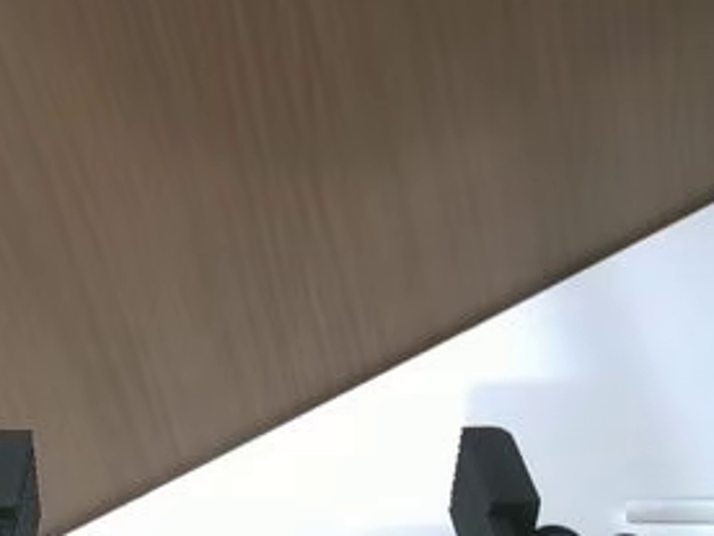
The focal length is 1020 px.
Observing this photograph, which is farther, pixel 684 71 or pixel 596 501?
pixel 684 71

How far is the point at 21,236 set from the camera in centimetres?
36.4

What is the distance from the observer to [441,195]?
462 millimetres

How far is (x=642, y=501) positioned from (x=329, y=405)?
0.463 ft

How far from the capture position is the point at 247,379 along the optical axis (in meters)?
0.436

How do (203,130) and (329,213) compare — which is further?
(329,213)

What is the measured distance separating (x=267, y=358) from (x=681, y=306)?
185mm

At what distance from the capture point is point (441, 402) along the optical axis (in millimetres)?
443

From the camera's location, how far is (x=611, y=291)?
493 mm

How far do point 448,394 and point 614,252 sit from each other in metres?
0.137

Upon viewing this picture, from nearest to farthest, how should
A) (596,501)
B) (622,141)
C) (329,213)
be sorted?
(596,501) → (329,213) → (622,141)

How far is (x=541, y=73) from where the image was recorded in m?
0.471

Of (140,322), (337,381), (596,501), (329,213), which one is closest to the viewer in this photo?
(596,501)

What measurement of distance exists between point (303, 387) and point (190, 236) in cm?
9.4

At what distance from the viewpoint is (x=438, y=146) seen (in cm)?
45.3

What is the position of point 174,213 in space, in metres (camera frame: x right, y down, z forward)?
(-0.072, -0.021, 0.395)

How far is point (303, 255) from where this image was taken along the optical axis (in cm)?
43.3

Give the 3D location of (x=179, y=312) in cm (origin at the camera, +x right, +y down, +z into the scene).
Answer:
(-7.2, 1.8, 40.9)

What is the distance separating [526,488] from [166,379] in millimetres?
266

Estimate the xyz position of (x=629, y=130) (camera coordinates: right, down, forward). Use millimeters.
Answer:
(129, -66, 509)

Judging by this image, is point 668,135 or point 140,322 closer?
point 140,322

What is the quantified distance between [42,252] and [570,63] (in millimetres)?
253

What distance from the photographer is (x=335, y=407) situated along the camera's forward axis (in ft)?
1.489
